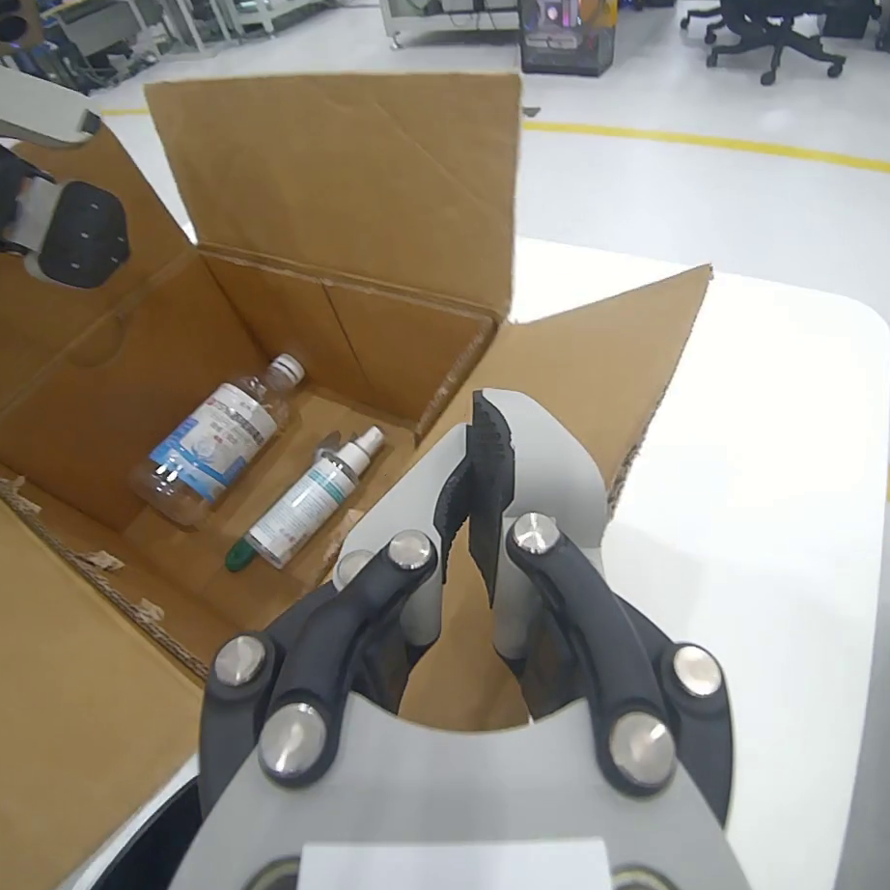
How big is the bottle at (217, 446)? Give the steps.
True size ≈ 17.7 cm
Endpoints: (156, 508), (300, 364)
Size in the image = √((300 - 156)² + (508 - 364)²) = 204 px
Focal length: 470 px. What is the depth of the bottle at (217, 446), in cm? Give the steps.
Distance = focal length × true size / size in the image = 470 × 17.7 / 204 = 40.8 cm
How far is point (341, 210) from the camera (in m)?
0.293
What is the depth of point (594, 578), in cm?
7.7
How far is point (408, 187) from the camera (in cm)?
26.2
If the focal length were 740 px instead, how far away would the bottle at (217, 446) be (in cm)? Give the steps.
Distance = focal length × true size / size in the image = 740 × 17.7 / 204 = 64.2 cm
